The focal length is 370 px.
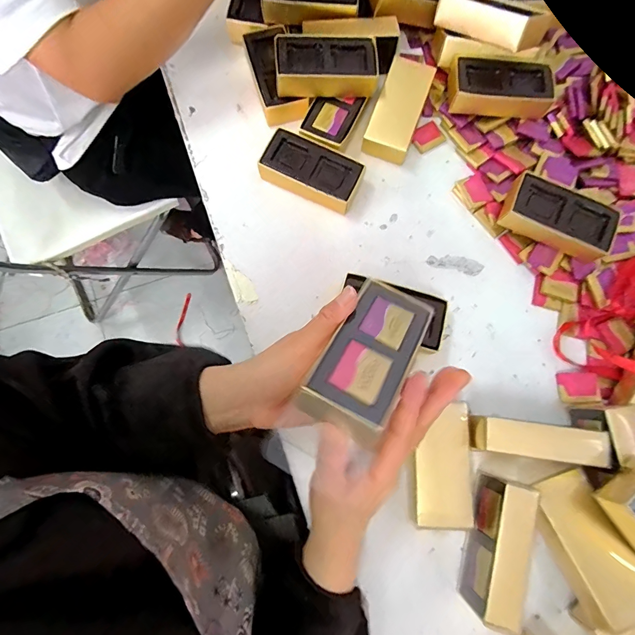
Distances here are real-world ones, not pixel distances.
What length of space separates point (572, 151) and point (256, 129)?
394 mm

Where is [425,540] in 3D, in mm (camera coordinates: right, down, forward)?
(107, 220, 366)

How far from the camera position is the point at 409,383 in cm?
23.5

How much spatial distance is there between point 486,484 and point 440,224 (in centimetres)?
29.1

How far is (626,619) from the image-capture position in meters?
0.303

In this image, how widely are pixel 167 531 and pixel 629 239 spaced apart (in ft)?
1.853

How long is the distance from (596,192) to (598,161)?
0.038 meters

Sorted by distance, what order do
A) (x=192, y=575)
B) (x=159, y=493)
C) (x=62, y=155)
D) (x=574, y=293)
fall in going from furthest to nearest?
1. (x=62, y=155)
2. (x=574, y=293)
3. (x=159, y=493)
4. (x=192, y=575)

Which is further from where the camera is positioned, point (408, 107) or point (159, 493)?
point (408, 107)

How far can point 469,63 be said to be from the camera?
44.2cm

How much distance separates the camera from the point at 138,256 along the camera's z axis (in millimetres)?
905

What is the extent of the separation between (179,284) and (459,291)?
98.1 centimetres

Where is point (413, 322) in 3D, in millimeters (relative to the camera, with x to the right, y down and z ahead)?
(70, 4, 272)

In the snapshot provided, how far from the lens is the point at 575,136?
1.495 feet

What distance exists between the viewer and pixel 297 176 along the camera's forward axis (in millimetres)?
432

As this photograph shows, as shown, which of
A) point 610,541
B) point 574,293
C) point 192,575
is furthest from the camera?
point 574,293

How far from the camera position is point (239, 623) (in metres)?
0.268

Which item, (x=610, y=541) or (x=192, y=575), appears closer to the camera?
(x=192, y=575)

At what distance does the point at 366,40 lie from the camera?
0.439 meters

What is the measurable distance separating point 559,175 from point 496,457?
1.103 ft

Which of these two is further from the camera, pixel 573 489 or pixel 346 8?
pixel 346 8

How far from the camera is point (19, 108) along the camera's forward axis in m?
0.584

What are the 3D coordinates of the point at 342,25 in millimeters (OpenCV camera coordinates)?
(30, -349, 441)
